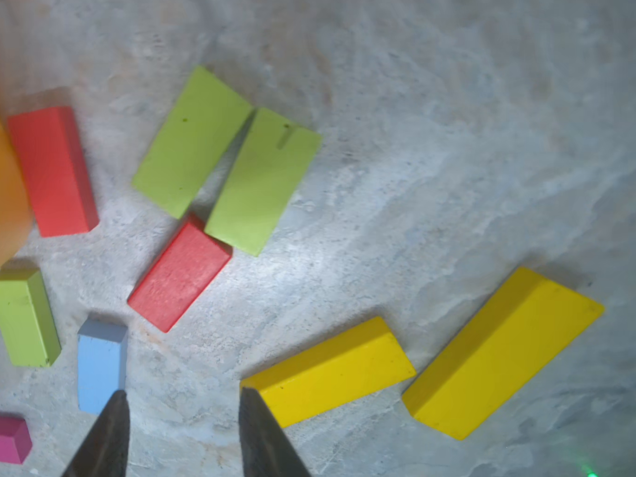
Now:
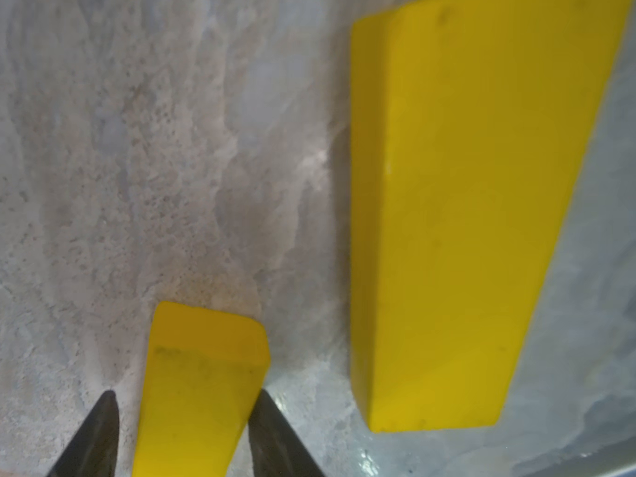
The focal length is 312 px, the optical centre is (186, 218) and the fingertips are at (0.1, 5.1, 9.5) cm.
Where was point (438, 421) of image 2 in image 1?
[442, 427]
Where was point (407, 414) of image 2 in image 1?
[433, 417]
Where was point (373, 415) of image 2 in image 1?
[419, 409]
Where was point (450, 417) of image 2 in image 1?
[448, 428]
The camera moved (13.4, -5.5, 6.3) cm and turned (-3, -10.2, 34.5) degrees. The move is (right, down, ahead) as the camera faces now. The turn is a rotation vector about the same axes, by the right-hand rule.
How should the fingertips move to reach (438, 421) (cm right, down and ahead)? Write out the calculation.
In image 1: (442, 427)
Lens distortion: small
With the camera's turn undone = (442, 427) rotated by (3, 10.2, -34.5) degrees = (634, 215)
Parallax in y = 215 - 421 = -206 px
Pixels from centre = 215 - 218 = -3 px
Depth = (focal length * move down - pixels from centre * move ahead) / parallax = (312 * (-5.5) - (-3) * 6.3) / (-206) = (-1716 - (-18.9)) / (-206) = -1697.1 / (-206) = 8.2 cm
Right of the camera: about 6.7 cm
Down from the camera: about 5.0 cm
Offset = (right, down, depth) - fingertips = (6.7, 5.0, 8.2) - (0.1, 5.1, 9.5) = (6.6, -0.1, -1.3) cm
Between the fingers? no
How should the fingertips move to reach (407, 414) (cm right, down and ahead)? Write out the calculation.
In image 1: (433, 417)
Lens distortion: small, but non-square pixels can throw off triangulation
Depth: about 7.7 cm
Right of the camera: about 5.5 cm
Down from the camera: about 4.5 cm
Offset = (right, down, depth) - fingertips = (5.5, 4.5, 7.7) - (0.1, 5.1, 9.5) = (5.4, -0.6, -1.8) cm
Between the fingers? no
